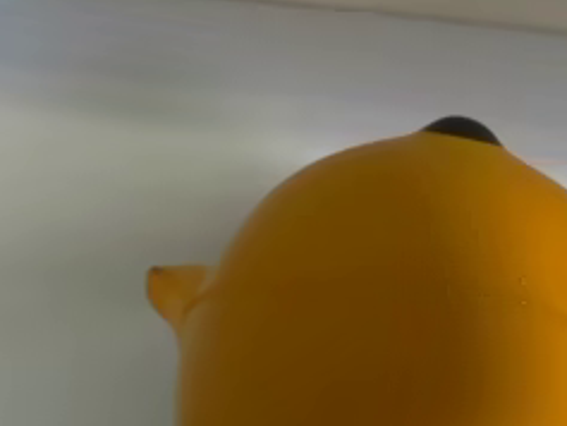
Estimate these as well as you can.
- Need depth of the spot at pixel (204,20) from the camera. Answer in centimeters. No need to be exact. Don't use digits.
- Thirty centimetres.
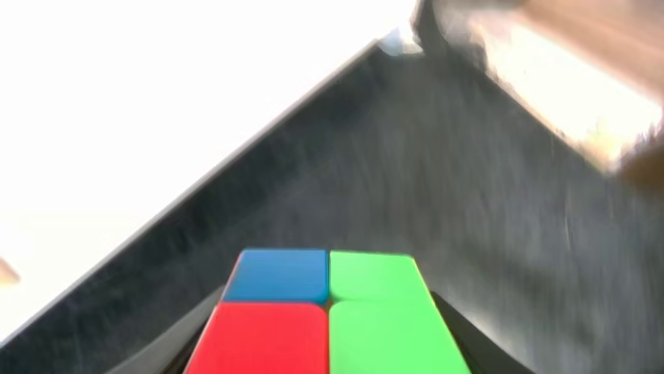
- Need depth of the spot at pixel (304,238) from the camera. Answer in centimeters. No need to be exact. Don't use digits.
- Thirty-six centimetres.
